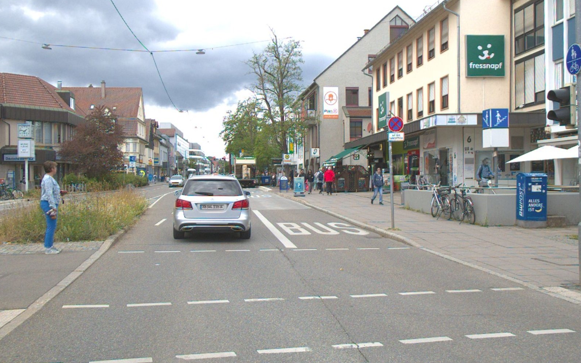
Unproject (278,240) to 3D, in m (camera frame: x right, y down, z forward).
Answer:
(-0.27, 1.31, 13.75)

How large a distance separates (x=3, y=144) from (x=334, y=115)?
3328 cm

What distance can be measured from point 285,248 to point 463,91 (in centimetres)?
2066

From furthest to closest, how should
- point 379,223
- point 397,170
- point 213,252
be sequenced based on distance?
1. point 397,170
2. point 379,223
3. point 213,252

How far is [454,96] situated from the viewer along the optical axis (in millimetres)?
30809

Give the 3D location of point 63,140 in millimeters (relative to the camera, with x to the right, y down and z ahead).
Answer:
(-24509, -4177, 63096)

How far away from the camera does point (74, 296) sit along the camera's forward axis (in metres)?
7.13

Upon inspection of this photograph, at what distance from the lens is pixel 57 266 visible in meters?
9.21

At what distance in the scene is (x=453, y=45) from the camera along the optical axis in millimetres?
31031

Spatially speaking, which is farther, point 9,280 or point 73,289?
point 9,280

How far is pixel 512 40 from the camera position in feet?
98.6

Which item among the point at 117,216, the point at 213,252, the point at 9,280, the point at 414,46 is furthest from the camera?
the point at 414,46

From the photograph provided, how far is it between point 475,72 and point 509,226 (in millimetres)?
15291

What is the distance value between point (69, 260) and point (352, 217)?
11.5 m

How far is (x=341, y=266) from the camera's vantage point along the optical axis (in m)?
10.0

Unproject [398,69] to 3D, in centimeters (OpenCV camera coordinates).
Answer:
(753, -741, 4107)

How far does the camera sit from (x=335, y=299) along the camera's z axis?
23.8ft

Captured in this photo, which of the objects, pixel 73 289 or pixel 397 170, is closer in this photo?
pixel 73 289

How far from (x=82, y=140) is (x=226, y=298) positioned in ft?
187

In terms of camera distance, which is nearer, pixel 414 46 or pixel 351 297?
pixel 351 297

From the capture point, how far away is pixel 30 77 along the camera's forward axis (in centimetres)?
6353

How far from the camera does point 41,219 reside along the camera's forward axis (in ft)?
41.1

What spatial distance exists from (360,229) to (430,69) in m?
20.2
